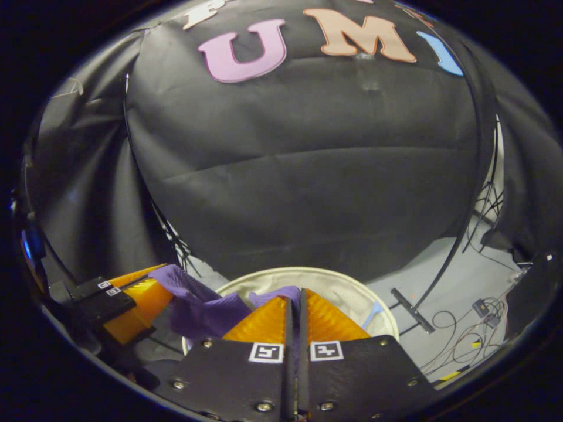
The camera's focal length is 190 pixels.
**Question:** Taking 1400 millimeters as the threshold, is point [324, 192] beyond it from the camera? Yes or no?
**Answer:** No

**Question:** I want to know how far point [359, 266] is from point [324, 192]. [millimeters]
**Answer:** 544 millimeters

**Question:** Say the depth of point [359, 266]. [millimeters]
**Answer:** 851 millimeters

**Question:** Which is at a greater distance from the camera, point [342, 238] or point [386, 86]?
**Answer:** Point [342, 238]

